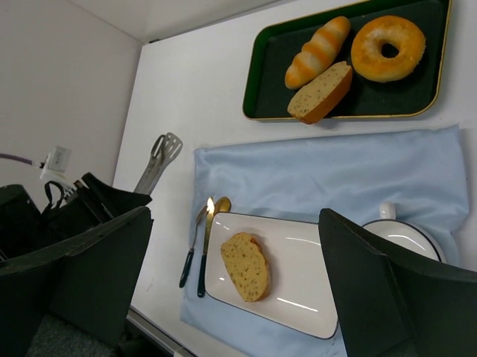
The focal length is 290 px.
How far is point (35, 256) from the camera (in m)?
0.083
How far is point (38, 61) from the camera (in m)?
0.688
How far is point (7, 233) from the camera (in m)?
0.371
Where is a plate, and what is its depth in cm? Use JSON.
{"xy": [298, 271], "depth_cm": 43.9}
